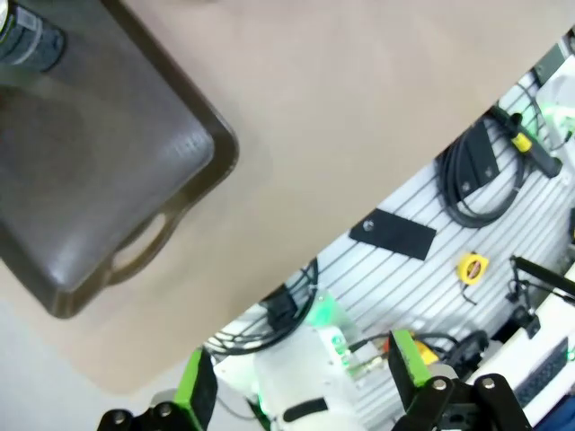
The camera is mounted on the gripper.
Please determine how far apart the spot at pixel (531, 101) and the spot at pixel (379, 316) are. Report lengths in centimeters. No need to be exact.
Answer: 55 cm
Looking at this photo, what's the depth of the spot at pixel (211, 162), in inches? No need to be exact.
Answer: 12 in
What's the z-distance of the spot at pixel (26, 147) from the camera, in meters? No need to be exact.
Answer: 0.26 m
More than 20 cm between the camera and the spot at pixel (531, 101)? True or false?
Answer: True
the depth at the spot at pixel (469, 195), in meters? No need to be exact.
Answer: 0.52 m
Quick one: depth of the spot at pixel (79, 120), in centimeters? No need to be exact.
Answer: 27 cm
